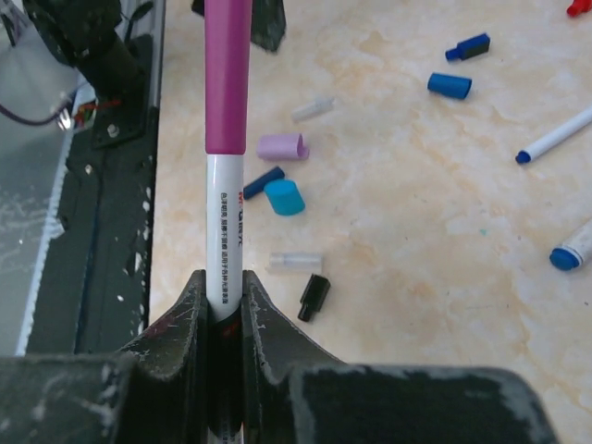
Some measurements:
Hey, how wide's the blue cap near <281, 191>?
Options: 1.2 centimeters | 2.4 centimeters
=> 2.4 centimeters
What's the distance from my viewpoint to the blue cap near <281, 191>?
Options: 31.0 centimeters | 15.9 centimeters
=> 31.0 centimeters
Kindly provide the distance between the lilac cap near <281, 147> and the blue cap near <281, 191>.
Options: 3.3 centimeters | 5.8 centimeters
=> 5.8 centimeters
